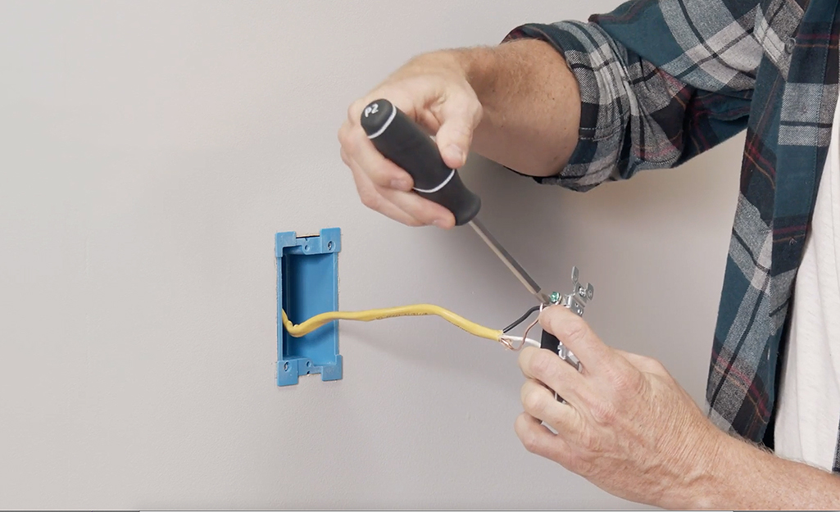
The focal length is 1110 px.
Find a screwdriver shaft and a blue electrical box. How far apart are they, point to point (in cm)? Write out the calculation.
Screwdriver shaft: at (508, 260), depth ≈ 63.0 cm
Blue electrical box: at (306, 303), depth ≈ 69.6 cm
Gap in the image plane ≈ 12.4 cm
Depth gap = 69.6 − 63.0 = 6.6 cm
Distance = √(gap in the image plane² + depth gap²) = √(12.4² + 6.6²) = 14.0 cm
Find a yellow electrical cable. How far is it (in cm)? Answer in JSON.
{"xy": [392, 314], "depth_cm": 67.4}
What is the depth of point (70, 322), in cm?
60.5
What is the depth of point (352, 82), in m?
0.687
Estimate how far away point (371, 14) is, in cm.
69.2
